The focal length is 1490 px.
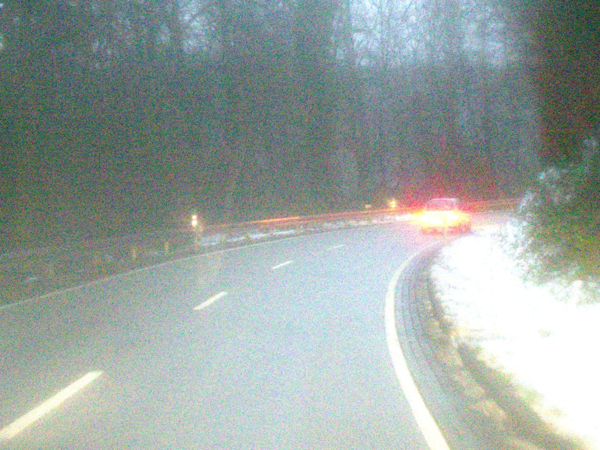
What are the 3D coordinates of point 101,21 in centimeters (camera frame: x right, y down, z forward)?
(-519, -527, 3873)

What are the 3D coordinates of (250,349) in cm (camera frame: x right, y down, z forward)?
(-54, 135, 1613)

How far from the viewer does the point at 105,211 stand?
153ft

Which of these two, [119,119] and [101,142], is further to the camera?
[119,119]

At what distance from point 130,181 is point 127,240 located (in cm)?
397

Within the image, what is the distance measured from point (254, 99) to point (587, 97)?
29520 millimetres

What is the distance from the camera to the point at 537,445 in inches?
405

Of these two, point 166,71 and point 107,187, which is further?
point 166,71

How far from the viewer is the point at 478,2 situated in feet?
132

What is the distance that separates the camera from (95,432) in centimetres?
1040

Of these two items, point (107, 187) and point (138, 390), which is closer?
point (138, 390)

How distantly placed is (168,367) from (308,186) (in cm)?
5889

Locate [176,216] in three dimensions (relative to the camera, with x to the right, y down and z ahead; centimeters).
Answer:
(-461, -32, 5541)

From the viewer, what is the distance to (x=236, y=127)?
66.3 metres

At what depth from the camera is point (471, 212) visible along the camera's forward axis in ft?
194

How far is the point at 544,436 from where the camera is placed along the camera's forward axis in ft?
32.5

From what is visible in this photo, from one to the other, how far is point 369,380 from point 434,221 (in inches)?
1805

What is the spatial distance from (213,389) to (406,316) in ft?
25.5

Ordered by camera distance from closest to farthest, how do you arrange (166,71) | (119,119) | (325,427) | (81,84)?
(325,427)
(81,84)
(119,119)
(166,71)

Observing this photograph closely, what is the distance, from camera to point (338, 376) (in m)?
13.9

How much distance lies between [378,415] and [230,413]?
1196mm

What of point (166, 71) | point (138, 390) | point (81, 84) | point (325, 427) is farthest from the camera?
point (166, 71)

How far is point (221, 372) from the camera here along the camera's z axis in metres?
14.4
